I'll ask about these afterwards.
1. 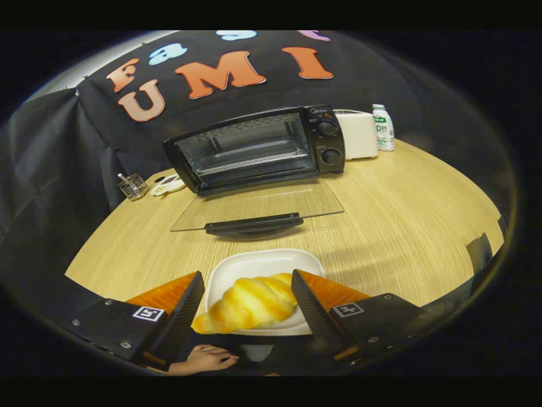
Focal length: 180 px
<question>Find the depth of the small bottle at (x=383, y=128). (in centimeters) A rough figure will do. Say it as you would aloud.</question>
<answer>forty centimetres</answer>
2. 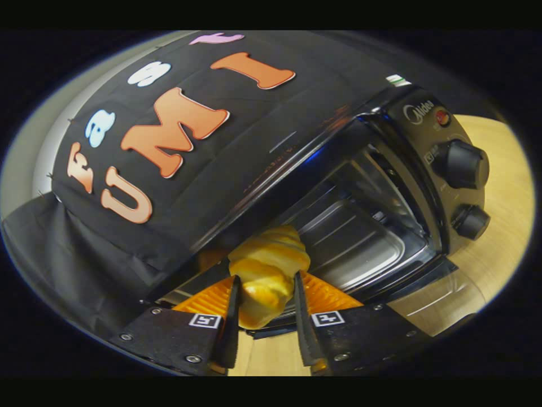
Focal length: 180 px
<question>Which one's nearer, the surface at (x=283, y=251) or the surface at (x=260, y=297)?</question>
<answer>the surface at (x=260, y=297)</answer>
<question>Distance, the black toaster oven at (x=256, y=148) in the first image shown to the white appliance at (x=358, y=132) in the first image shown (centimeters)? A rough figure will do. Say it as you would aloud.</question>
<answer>twenty-seven centimetres</answer>
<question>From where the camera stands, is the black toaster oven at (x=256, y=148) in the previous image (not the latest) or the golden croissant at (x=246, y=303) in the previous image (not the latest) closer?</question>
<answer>the golden croissant</answer>
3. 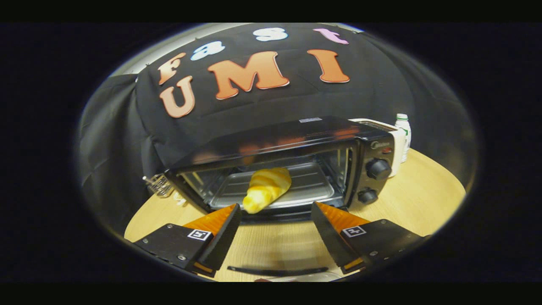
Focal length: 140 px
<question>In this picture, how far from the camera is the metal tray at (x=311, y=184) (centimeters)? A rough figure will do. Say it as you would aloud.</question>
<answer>twenty-six centimetres</answer>
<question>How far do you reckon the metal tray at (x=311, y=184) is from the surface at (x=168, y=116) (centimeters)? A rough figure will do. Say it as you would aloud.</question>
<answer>ninety-nine centimetres</answer>
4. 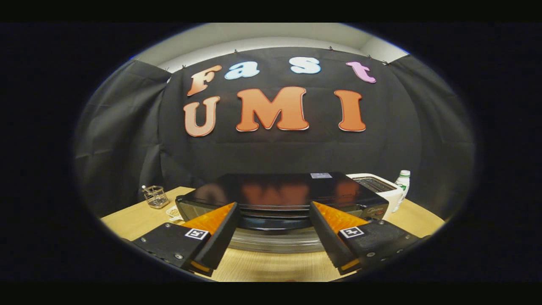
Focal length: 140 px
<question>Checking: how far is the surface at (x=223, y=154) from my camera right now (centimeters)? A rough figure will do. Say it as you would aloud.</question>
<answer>eighty-one centimetres</answer>
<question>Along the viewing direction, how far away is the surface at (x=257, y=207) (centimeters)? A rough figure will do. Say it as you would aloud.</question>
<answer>eighteen centimetres</answer>
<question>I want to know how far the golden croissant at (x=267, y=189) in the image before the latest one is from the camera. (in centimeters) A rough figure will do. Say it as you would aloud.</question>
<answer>twenty-two centimetres</answer>
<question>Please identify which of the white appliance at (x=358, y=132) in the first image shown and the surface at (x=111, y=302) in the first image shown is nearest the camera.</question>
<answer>the surface at (x=111, y=302) in the first image shown</answer>
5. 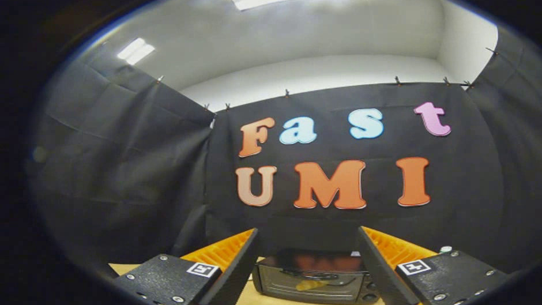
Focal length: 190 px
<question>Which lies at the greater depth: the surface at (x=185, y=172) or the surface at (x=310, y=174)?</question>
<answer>the surface at (x=185, y=172)</answer>
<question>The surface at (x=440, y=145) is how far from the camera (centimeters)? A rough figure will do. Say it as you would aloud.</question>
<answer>seventy centimetres</answer>
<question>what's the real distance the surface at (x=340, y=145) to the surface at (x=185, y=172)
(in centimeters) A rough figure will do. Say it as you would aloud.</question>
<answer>one hundred four centimetres</answer>
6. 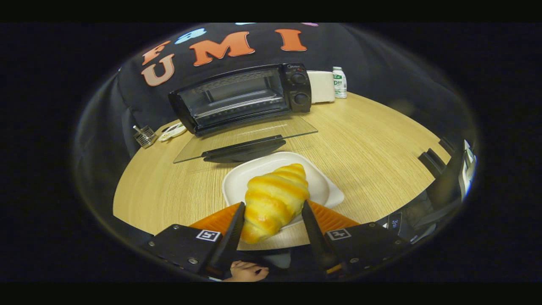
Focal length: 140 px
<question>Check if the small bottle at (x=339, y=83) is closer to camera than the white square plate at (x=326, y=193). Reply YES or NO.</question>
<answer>NO</answer>
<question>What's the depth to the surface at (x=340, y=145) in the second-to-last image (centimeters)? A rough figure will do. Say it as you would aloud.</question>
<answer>ninety-seven centimetres</answer>
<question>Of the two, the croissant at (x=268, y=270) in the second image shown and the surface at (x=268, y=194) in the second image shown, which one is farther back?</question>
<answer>the croissant at (x=268, y=270) in the second image shown</answer>
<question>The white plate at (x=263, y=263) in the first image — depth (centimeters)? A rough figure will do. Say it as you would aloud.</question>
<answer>twenty-three centimetres</answer>
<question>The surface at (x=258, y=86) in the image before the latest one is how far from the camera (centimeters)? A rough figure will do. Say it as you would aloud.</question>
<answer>two hundred two centimetres</answer>
